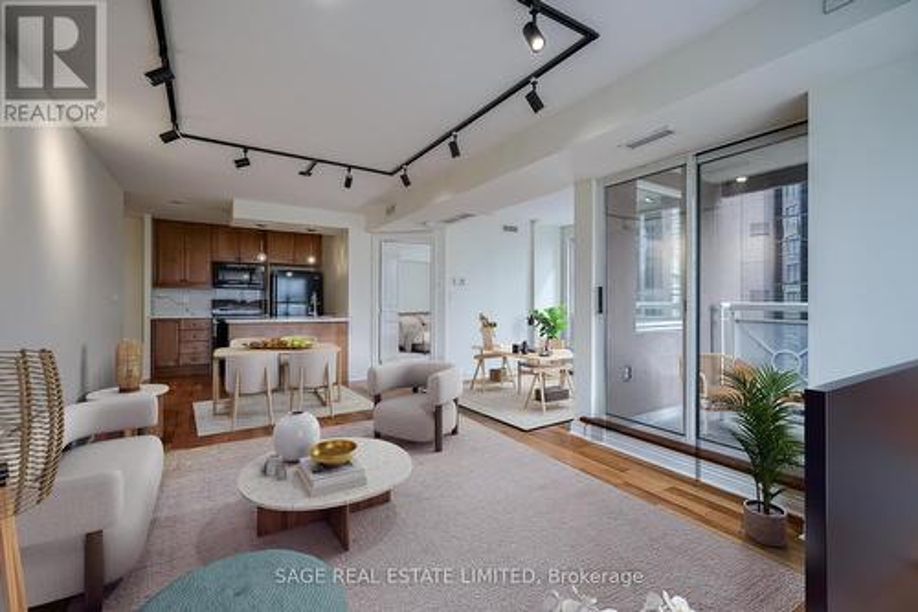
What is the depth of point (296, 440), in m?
2.346
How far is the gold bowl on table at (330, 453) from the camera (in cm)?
215.6
